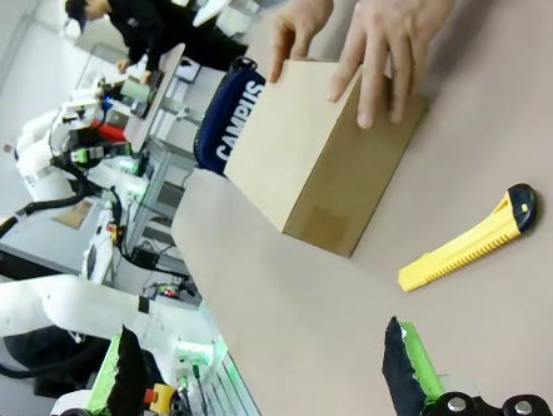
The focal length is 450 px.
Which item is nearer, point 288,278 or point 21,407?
point 288,278

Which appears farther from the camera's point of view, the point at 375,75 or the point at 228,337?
the point at 228,337

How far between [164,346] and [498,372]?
0.786 metres

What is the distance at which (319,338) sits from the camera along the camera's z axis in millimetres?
470

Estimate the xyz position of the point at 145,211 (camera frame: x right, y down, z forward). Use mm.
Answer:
(-677, 17, 2301)

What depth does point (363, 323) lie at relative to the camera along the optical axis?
16.55 inches

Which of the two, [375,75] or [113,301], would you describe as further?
[113,301]

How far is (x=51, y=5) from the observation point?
16.237 feet

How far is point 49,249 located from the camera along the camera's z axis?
5530mm

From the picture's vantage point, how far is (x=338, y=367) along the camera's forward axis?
427 mm

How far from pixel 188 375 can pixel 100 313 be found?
0.250 metres

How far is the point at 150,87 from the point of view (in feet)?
7.548

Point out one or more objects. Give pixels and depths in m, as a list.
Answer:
- box [324,159]: 0.441 m

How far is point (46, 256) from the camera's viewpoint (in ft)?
18.182

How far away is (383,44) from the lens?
387mm

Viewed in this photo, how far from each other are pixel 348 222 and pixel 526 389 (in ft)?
0.842

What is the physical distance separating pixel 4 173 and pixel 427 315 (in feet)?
20.195

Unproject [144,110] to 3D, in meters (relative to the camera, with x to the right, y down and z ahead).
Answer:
(-0.698, -0.515, 2.315)
